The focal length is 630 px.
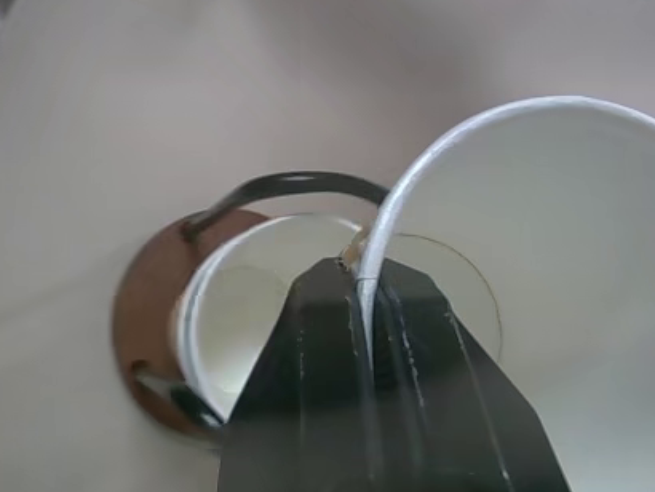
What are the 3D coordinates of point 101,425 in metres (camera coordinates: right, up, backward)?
(-0.097, -0.077, -0.268)

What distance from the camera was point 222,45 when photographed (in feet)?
1.012

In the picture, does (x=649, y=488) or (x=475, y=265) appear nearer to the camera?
(x=649, y=488)

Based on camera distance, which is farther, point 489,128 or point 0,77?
point 0,77

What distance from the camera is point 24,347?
26.1cm

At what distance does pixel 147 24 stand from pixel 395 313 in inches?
10.47

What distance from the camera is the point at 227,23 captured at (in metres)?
0.311

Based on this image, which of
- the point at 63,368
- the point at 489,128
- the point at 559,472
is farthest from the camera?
the point at 63,368

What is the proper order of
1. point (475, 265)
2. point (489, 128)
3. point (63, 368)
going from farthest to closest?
point (63, 368) → point (475, 265) → point (489, 128)

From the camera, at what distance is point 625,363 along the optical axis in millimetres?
121

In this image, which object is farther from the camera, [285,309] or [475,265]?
[475,265]

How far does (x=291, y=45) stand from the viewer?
0.322 metres

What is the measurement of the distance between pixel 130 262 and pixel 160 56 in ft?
0.330

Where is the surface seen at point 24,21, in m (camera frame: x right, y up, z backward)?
(-0.138, 0.102, -0.274)

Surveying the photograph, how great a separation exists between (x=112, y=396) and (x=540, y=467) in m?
0.241

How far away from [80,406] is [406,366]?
235 mm

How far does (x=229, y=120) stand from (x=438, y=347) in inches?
9.97

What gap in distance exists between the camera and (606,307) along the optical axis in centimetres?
12.5

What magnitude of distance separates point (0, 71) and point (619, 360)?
0.877 ft

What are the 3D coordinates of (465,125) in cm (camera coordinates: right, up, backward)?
(1.9, 1.7, -8.7)

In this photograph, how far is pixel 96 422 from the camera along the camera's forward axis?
268 millimetres

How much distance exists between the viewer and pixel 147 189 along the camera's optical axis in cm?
28.7

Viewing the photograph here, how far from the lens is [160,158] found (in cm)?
29.1
